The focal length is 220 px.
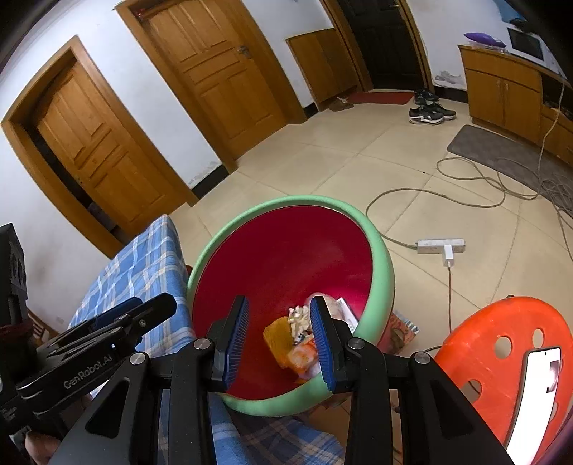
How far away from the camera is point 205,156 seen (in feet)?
5.476

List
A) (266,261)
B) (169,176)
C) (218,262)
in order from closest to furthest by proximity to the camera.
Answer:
(218,262), (266,261), (169,176)

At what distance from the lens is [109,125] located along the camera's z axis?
1232 millimetres

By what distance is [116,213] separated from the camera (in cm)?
175.3

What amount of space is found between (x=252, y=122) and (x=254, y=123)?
21 millimetres

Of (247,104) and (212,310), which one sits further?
(247,104)

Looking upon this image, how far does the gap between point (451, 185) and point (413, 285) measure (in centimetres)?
55.7

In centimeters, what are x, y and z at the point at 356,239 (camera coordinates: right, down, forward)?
(8.1, -0.6, 22.9)

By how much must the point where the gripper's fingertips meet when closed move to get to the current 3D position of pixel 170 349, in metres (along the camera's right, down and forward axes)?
(-0.112, 0.068, 0.054)

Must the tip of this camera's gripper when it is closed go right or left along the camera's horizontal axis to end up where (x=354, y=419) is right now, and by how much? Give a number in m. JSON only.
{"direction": "right", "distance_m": 0.019}

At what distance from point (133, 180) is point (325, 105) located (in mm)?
2068

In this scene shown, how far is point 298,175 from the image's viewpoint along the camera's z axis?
134.6cm

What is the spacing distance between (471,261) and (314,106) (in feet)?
6.897

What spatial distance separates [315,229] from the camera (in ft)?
0.924

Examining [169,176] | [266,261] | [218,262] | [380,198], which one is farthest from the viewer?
[169,176]

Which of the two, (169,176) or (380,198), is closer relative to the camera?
(380,198)

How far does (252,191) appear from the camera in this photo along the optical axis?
147.1cm

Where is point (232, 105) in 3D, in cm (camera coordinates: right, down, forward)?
(-45.6, -130.7, 174.9)

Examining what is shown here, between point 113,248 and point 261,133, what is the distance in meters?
1.823

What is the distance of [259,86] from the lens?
177.5cm

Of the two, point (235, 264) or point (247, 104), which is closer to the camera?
point (235, 264)

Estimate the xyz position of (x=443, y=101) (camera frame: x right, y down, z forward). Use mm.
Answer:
(1446, -1285, 1254)

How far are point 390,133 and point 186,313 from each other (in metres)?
1.561

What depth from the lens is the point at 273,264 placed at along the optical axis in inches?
13.24

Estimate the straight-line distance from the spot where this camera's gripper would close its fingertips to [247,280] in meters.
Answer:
0.212

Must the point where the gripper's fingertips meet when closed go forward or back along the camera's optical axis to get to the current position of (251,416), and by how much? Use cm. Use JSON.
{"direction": "forward", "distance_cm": 5.4}

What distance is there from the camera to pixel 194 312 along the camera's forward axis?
0.256 meters
